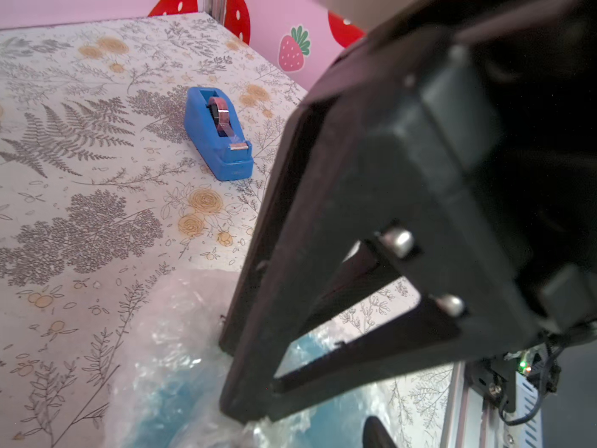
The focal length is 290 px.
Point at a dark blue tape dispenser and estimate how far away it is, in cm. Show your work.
Location: (219, 138)
Edge pixels: (194, 144), (240, 123)
Size in pixels = sqrt((240 - 194)^2 + (144 - 123)^2) = 51 px
Physical size: about 6.5 cm
Depth = focal length * physical size / size in pixels = 290 * 6.5 / 51 = 37.0 cm
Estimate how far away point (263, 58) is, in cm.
58.3
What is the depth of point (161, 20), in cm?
52.1
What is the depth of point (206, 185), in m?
0.356
